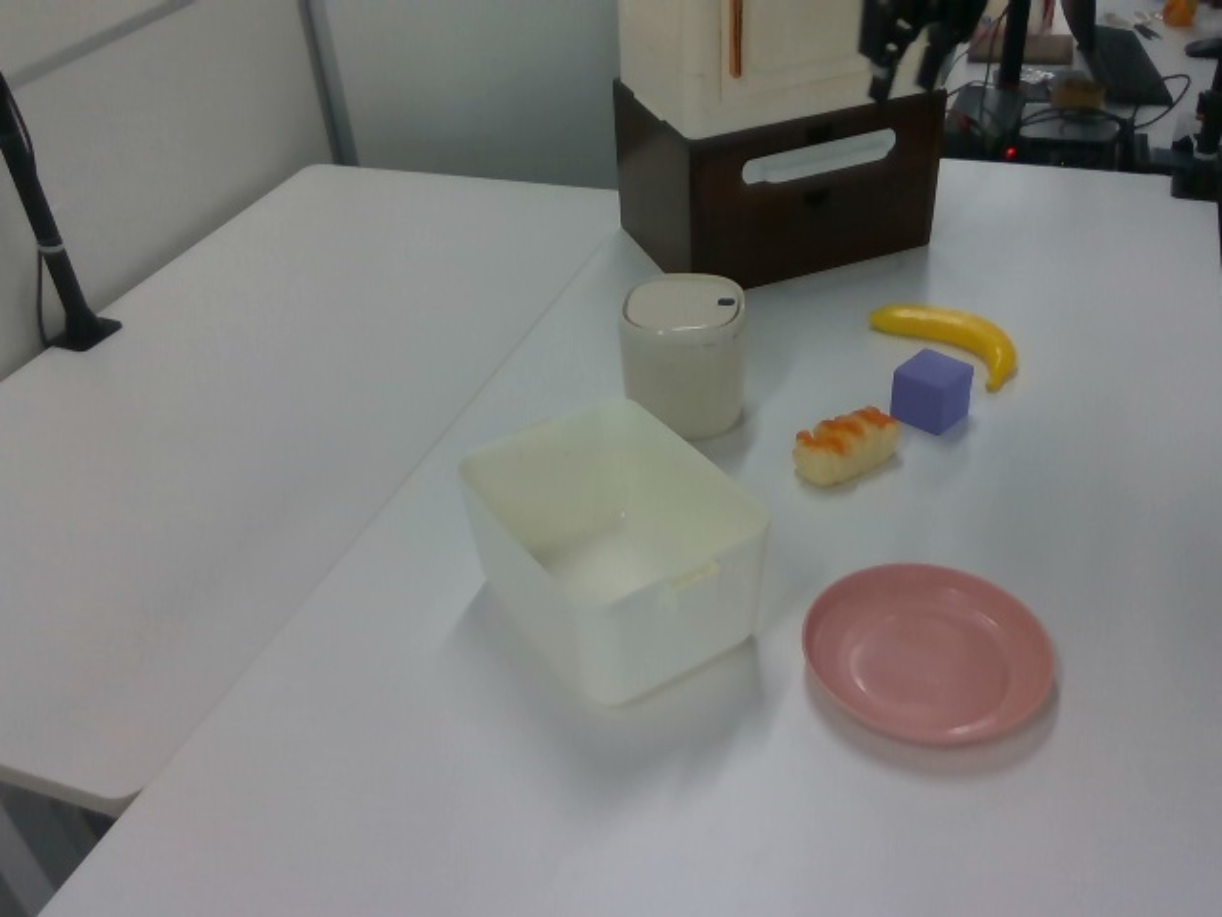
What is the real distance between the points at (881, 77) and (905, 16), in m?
0.06
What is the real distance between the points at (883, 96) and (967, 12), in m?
0.11
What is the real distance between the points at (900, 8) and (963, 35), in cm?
8.5
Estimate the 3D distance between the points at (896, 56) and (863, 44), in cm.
3.1
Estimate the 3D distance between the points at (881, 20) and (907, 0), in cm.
3.0
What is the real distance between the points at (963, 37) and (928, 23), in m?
0.06
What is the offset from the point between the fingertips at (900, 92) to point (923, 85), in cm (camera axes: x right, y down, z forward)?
2.4, -1.0, 0.9
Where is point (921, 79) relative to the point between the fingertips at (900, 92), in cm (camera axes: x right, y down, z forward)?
2.2, -1.6, 0.9
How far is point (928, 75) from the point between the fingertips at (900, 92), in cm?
3.1
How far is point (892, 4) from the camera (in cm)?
100.6
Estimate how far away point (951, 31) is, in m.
1.05
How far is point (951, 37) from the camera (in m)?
1.06
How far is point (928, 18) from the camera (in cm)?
102.3
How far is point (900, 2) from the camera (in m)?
1.01
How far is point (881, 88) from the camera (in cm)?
106.8
